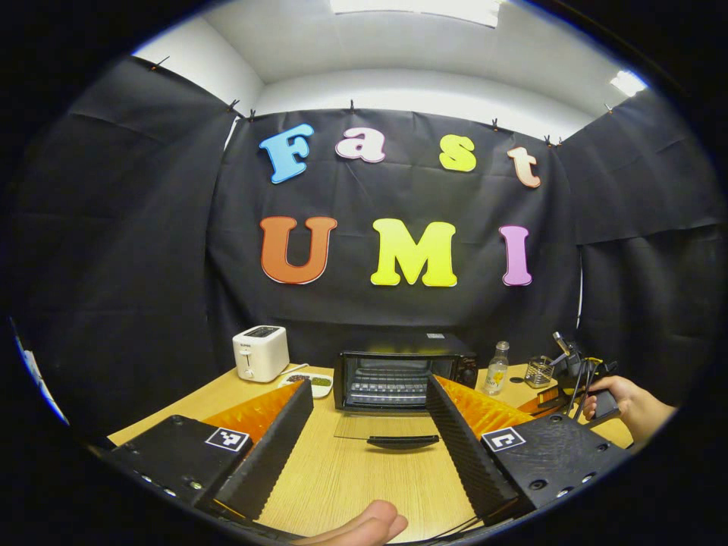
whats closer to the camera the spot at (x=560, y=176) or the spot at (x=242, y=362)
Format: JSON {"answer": "spot at (x=242, y=362)"}
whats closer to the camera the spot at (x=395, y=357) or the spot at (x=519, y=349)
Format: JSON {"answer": "spot at (x=395, y=357)"}
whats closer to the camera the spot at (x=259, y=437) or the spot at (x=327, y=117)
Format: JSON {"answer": "spot at (x=259, y=437)"}
